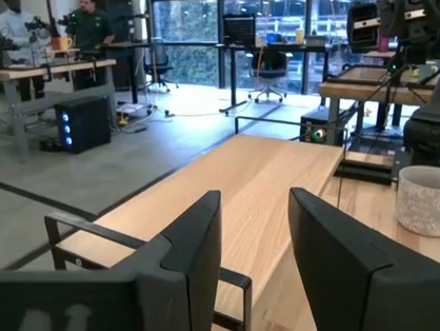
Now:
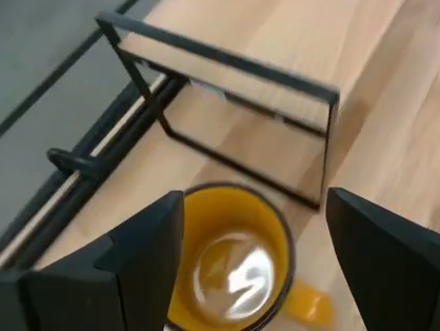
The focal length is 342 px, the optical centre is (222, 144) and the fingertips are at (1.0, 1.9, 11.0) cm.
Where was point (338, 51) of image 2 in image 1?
[252, 256]
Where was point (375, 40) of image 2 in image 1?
[278, 255]
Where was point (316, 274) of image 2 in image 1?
out of view
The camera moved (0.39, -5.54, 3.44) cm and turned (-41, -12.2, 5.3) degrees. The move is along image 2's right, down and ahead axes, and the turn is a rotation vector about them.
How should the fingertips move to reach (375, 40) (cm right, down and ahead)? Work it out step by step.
Same point in image 1: (278, 255)
Lens distortion: small
Without the rotation = (278, 255) rotated by (41, 12.2, -5.3) degrees = (363, -14)
Disparity in y = -14 - 40 = -54 px
Pixels from centre = -14 - 144 = -158 px
Depth = (focal length * move down - pixels from centre * move ahead) / disparity = (342 * (-5.54) - (-158) * 3.44) / (-54) = (-1894.68 - (-543.52)) / (-54) = -1351.16 / (-54) = 25.0 cm
Right of the camera: about 11.3 cm
Down from the camera: about -7.7 cm
Offset = (right, down, depth) - fingertips = (11.3, -7.7, 25.0) - (1.0, 1.9, 11.0) = (10.3, -9.6, 14.0) cm
Would the fingertips close on that exact spot? no
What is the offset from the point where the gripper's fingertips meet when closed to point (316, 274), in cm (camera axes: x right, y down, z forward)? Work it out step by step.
Same point in image 1: out of view, so can't triangulate
Depth by eye: about 31.4 cm
Right of the camera = (x - centre x) * depth / focal length = (316 - 222) * 31.4 / 342 = 8.6 cm
Down from the camera = (y - centre y) * depth / focal length = (274 - 144) * 31.4 / 342 = 11.9 cm
Offset = (right, down, depth) - fingertips = (8.6, 11.9, 31.4) - (1.0, 1.9, 11.0) = (7.6, 10.0, 20.4) cm
Would the fingertips close on that exact spot? no
